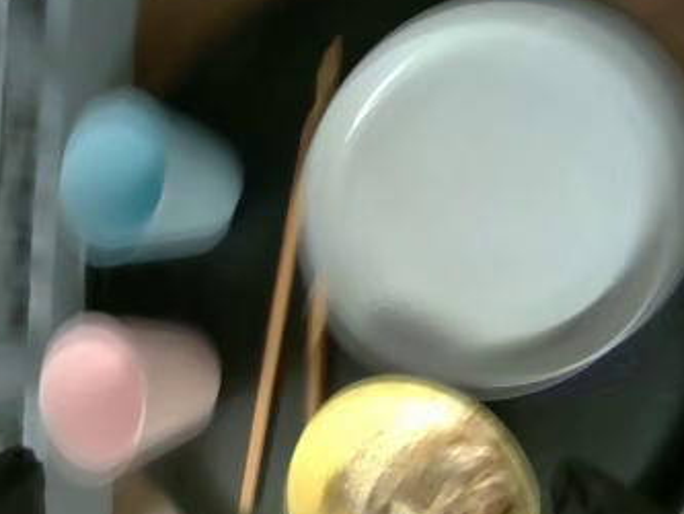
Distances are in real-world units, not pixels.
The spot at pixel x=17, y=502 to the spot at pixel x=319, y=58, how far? 34.3 centimetres
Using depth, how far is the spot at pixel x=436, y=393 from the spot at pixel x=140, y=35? 32.1 centimetres
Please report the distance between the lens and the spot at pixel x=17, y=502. 8.5 centimetres
